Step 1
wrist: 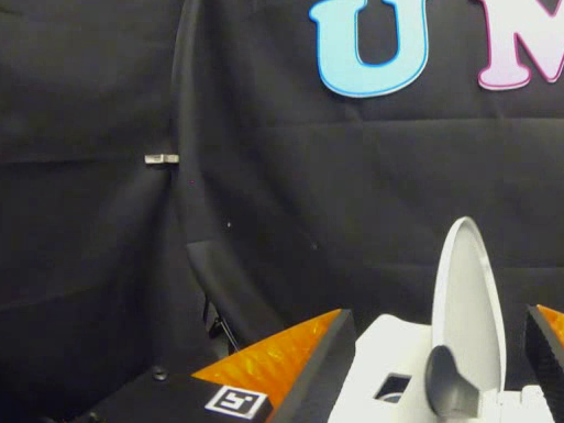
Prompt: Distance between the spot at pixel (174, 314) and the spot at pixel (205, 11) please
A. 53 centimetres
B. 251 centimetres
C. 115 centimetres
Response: C.

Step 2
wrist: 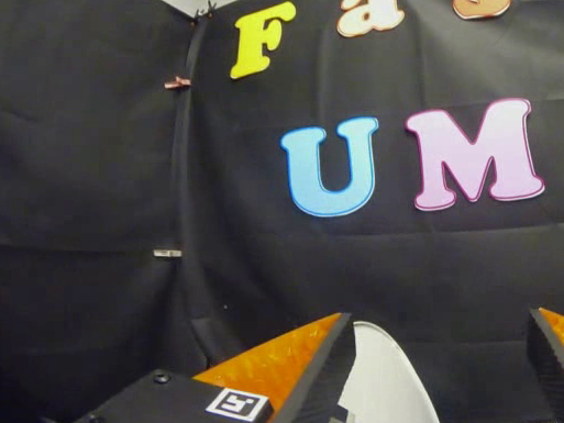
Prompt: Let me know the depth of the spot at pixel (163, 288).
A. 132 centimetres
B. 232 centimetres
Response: A.

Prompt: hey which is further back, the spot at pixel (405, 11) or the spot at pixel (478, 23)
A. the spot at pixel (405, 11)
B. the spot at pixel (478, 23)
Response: A.

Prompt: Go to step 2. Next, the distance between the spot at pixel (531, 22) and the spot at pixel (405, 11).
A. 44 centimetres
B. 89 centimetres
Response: A.

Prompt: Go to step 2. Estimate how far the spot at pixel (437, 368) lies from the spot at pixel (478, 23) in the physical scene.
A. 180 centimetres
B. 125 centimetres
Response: B.

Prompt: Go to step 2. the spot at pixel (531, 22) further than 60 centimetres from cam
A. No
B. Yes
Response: B.

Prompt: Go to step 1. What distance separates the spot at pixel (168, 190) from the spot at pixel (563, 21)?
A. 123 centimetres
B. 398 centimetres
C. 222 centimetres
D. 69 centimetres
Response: A.

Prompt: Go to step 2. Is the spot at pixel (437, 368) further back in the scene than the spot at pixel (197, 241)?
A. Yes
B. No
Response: B.

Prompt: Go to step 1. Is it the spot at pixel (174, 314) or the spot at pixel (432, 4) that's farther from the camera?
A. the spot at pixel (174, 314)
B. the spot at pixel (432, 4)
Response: A.

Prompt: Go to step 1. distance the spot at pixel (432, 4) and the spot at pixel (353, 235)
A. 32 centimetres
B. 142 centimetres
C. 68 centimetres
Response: C.

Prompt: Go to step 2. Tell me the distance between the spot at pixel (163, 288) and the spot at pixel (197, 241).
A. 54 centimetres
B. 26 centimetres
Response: B.

